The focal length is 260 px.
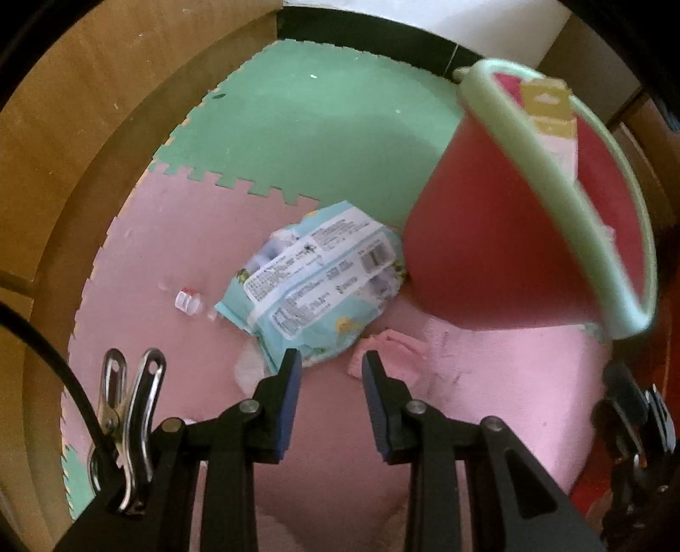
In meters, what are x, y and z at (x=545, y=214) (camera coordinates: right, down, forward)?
(0.105, -0.037, 0.091)

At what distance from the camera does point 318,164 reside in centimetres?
35.5

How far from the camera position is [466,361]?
30.4 cm

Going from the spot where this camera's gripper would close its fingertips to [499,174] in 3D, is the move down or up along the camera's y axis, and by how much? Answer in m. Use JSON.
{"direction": "up", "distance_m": 0.099}

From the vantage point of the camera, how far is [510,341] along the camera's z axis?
315 millimetres

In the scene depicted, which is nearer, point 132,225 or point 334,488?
point 334,488

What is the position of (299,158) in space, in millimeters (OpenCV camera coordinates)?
(-44, -198, 356)

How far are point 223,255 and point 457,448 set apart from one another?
319 mm

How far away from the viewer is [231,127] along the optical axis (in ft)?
1.203

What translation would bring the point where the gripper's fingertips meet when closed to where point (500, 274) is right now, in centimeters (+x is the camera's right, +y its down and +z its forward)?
(11.8, -4.5, 2.1)

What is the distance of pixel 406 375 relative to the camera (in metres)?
0.274

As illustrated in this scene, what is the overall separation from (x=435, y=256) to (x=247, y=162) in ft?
0.990

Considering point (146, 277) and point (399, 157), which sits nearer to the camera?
point (146, 277)

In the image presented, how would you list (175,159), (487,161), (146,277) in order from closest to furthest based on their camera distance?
(487,161)
(146,277)
(175,159)

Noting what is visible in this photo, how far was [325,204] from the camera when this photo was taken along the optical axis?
0.339 metres

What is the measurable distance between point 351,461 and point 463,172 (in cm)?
31.9

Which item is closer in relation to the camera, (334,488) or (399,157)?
(334,488)

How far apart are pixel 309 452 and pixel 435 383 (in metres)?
0.177

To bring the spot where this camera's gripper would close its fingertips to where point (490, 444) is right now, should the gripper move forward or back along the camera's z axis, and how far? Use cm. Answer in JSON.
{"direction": "back", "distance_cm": 7.4}

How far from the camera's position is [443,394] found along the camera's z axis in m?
0.292

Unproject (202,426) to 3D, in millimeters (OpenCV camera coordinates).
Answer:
(-43, 46, 72)

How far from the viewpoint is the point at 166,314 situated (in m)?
0.291

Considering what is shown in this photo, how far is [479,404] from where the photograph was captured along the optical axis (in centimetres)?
29.1

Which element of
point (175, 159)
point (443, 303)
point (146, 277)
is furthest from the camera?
point (175, 159)

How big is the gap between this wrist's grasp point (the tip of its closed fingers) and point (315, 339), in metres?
0.129

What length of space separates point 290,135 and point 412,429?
1.401 feet

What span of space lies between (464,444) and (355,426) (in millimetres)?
241
